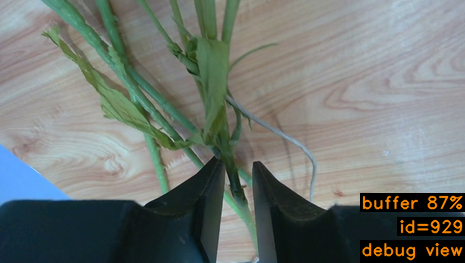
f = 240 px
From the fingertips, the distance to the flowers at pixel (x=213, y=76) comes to 6 centimeters.
